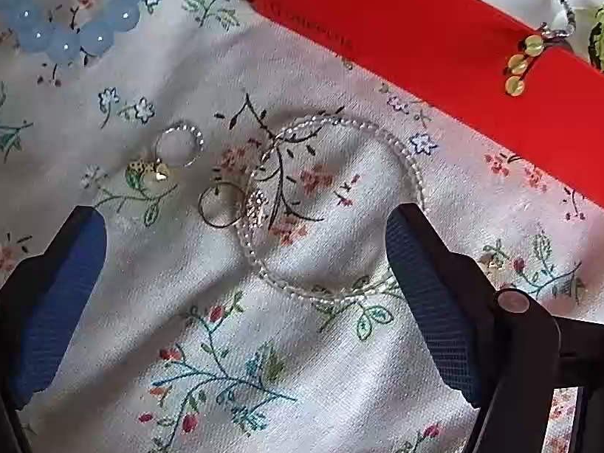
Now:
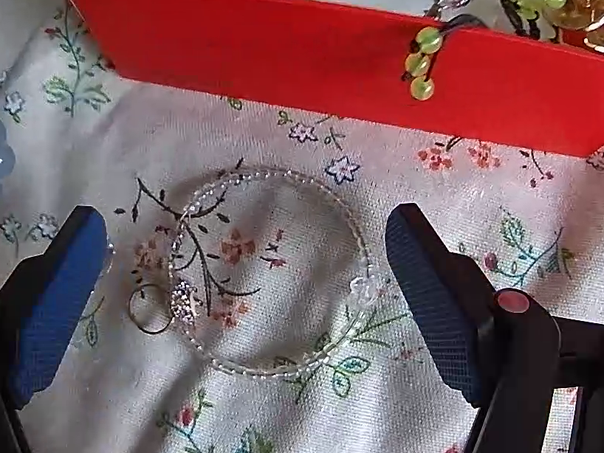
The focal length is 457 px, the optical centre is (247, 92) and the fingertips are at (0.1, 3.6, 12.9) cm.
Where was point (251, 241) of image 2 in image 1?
[329, 177]
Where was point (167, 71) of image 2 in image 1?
[303, 15]
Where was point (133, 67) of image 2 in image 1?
[270, 4]
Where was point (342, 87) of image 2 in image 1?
[448, 71]
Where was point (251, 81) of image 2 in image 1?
[374, 46]
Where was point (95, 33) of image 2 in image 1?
out of view
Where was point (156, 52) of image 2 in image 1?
out of view
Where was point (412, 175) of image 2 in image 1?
[476, 170]
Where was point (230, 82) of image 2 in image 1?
[352, 43]
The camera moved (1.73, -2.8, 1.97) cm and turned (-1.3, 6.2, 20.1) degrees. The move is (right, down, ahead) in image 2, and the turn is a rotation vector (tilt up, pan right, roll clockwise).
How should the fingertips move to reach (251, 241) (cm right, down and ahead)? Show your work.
In image 1: (329, 177)
Lens distortion: small
Corrected for the turn = (329, 177) rotated by (1.3, -6.2, -20.1) degrees = (301, 141)
Disparity in y = 141 - 241 = -100 px
Pixels from centre = 141 - 92 = 49 px
Depth = (focal length * move down - pixels from centre * move ahead) / disparity = (457 * (-2.8) - 49 * 1.97) / (-100) = (-1279.6 - 96.53) / (-100) = -1376.13 / (-100) = 13.8 cm
Right of the camera ~ 0.1 cm
Down from the camera ~ 4.7 cm
Offset = (right, down, depth) - fingertips = (0.1, 4.7, 13.8) - (0.1, 3.6, 12.9) = (0.0, 1.1, 0.9) cm
Between the fingers? maybe
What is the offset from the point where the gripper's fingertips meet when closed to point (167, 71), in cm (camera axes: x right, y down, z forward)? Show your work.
In image 1: (303, 15)
Lens distortion: small
Corrected for the turn = (303, 15) rotated by (1.3, -6.2, -20.1) degrees = (223, -1)
Disparity in y = -1 - 71 = -72 px
Pixels from centre = -1 - 92 = -93 px
Depth = (focal length * move down - pixels from centre * move ahead) / disparity = (457 * (-2.8) - (-93) * 1.97) / (-72) = (-1279.6 - (-183.21)) / (-72) = -1096.39 / (-72) = 15.2 cm
Right of the camera = (x - centre x) * depth / focal length = (167 - 247) * 15.2 / 457 = -2.7 cm
Down from the camera = (y - centre y) * depth / focal length = (71 - 92) * 15.2 / 457 = -0.7 cm
Offset = (right, down, depth) - fingertips = (-2.7, -0.7, 15.2) - (0.1, 3.6, 12.9) = (-2.8, -4.3, 2.3) cm
Between the fingers? no
